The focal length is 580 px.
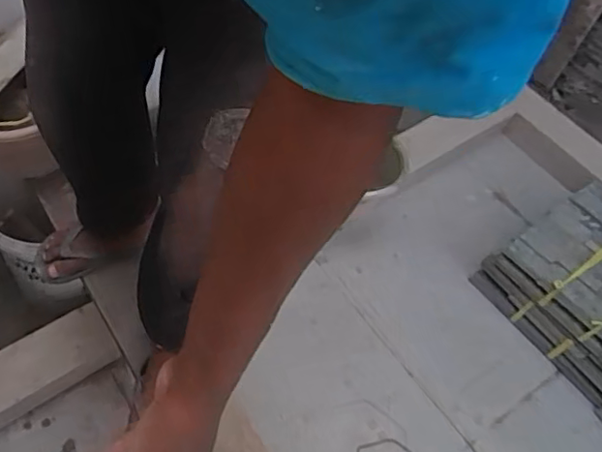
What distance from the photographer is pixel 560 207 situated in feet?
5.181

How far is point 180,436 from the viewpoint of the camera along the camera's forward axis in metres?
0.369

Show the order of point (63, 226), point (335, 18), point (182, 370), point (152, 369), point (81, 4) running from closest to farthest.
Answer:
point (335, 18) → point (182, 370) → point (81, 4) → point (152, 369) → point (63, 226)

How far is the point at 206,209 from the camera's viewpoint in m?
0.524

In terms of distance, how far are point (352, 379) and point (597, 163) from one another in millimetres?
994

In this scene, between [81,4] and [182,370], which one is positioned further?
[81,4]

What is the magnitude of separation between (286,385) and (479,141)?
0.931 meters

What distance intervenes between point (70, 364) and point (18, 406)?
0.442 ft

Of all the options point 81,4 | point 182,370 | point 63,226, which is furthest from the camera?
point 63,226

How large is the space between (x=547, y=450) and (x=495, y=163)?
30.05 inches

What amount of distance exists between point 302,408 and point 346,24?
47.13 inches

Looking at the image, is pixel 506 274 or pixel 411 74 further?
pixel 506 274

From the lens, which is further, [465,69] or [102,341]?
[102,341]

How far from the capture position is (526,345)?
1.455 meters

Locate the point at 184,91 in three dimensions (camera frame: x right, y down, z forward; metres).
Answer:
(-0.108, -0.123, 0.511)

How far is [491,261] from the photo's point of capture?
1.490m

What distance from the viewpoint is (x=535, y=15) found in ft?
0.752

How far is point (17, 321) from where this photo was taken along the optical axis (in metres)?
1.266

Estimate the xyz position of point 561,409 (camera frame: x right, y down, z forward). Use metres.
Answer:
(0.548, 0.396, 1.389)

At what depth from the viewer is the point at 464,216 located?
1701 millimetres

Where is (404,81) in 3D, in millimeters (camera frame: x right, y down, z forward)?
(40, -59, 243)

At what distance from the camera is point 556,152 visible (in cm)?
169.3

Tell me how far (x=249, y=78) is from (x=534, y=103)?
4.869ft
